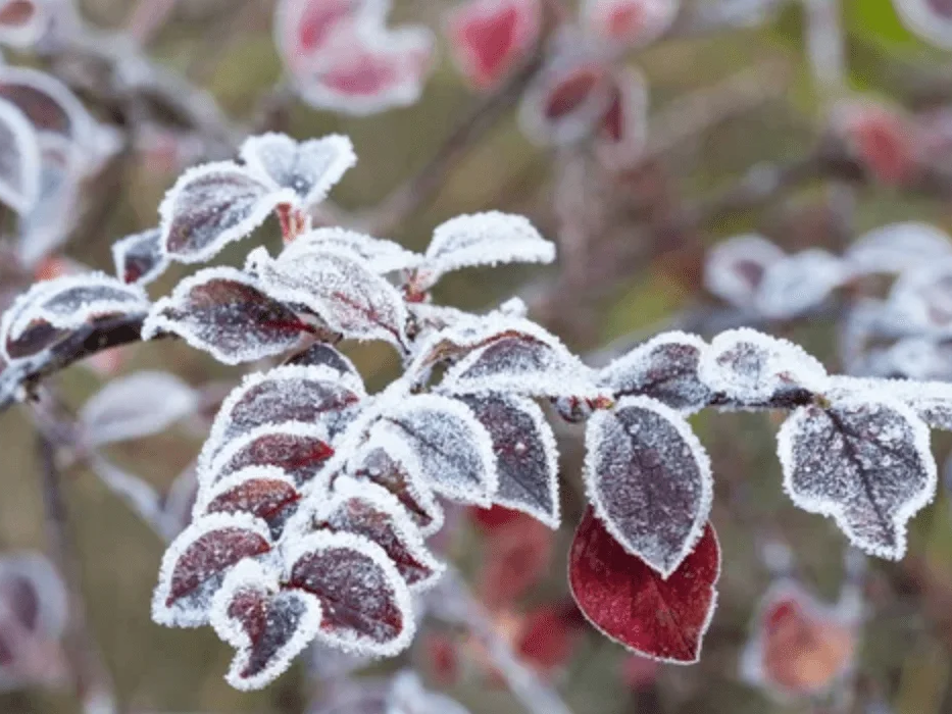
Q: From this photo, how wide is the red leaf at [645, 593]? Tell me briefly.
A: My estimate is 1.8 cm.
Q: depth of the red leaf at [645, 593]
Tell me briefly.
A: The red leaf at [645, 593] sits about 23.0 cm away.
